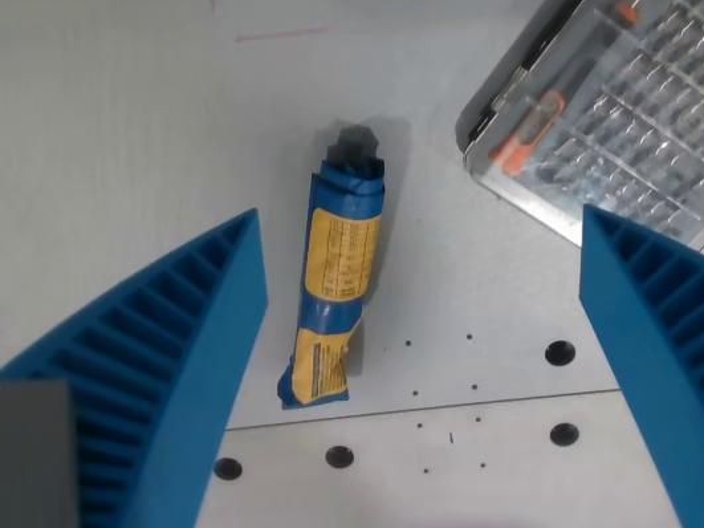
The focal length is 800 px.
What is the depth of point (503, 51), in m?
0.39
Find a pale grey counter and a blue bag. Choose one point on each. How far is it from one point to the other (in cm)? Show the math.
Pale grey counter: at (159, 90), depth ≈ 40.0 cm
Blue bag: at (336, 284), depth ≈ 41.2 cm
Difference in the image plane ≈ 13.0 cm
Depth difference = 41.2 − 40.0 = 1.2 cm
Total distance = √(difference in the image plane² + depth difference²) = √(13.0² + 1.2²) = 13.1 cm
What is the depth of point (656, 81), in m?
0.39
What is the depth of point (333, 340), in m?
0.43
